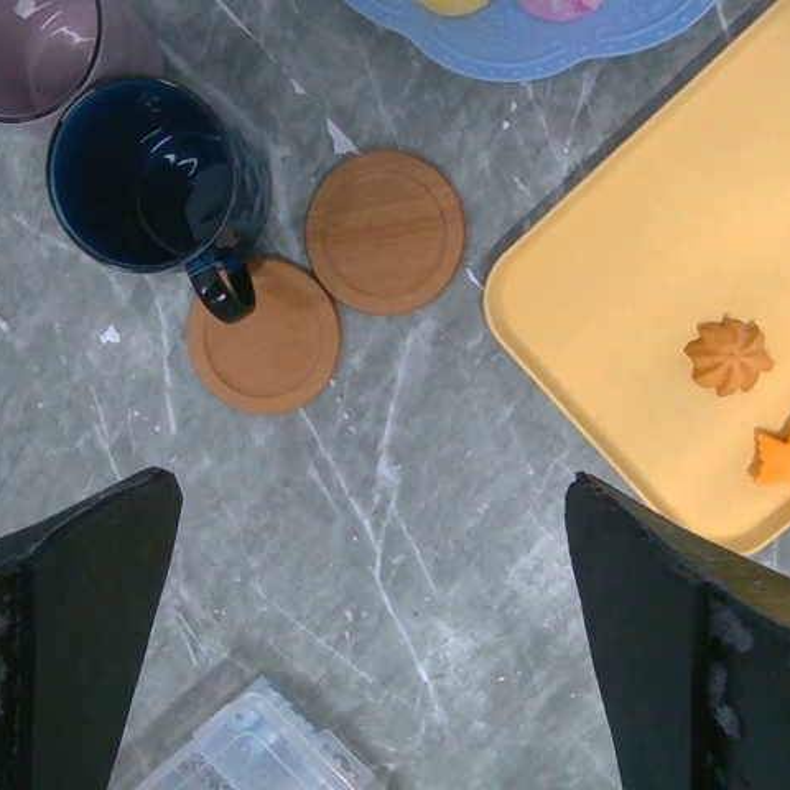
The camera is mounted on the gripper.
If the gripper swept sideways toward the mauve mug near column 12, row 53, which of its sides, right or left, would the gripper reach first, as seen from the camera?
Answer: Right
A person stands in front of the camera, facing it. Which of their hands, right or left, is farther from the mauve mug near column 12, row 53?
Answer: Left
